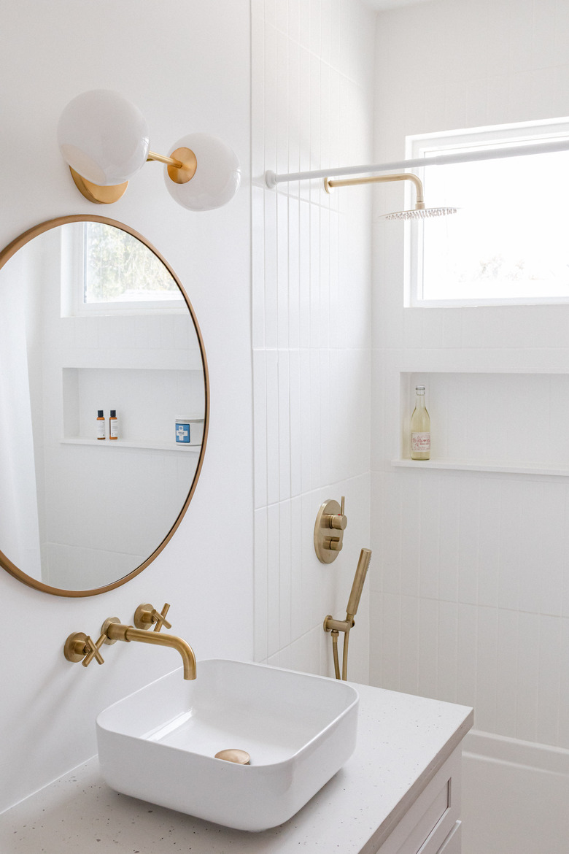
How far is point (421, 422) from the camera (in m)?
2.422
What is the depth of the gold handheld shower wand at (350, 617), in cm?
211.7
